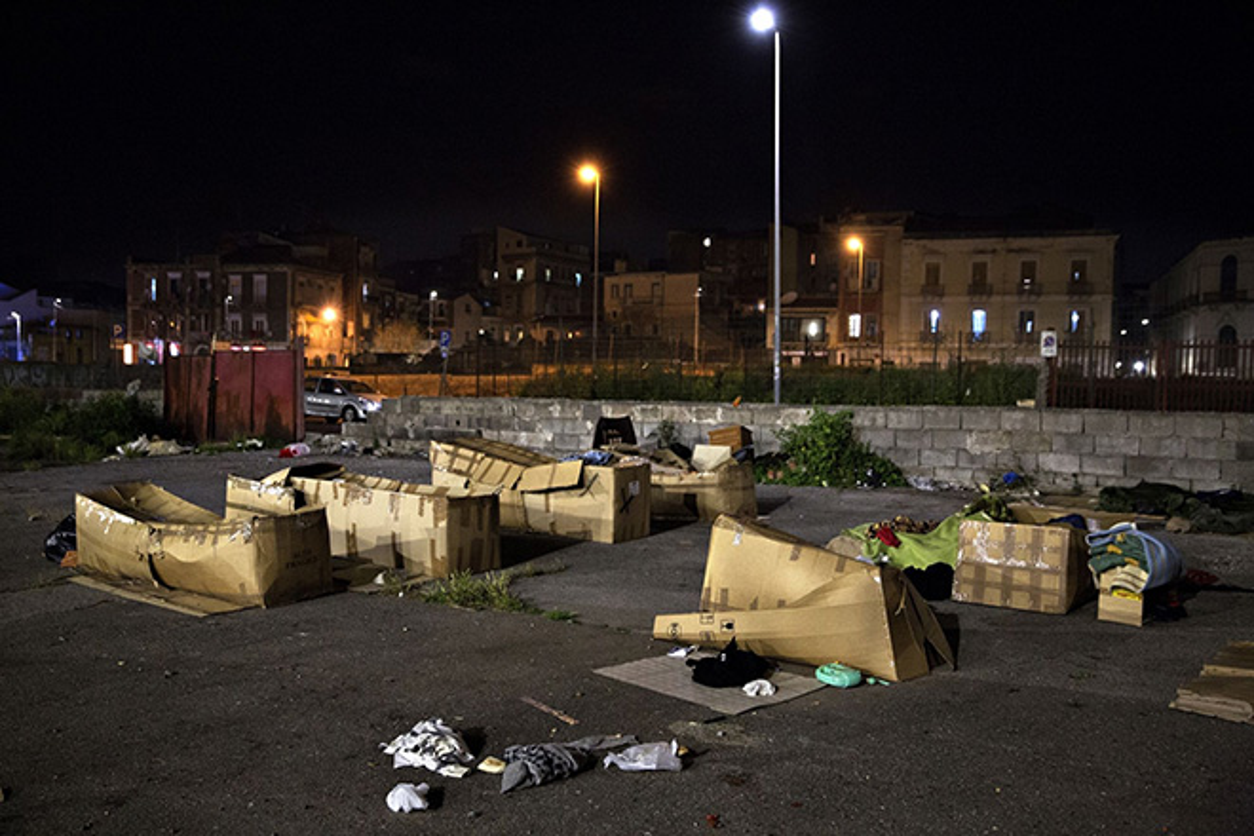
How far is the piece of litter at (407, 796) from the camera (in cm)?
383.0
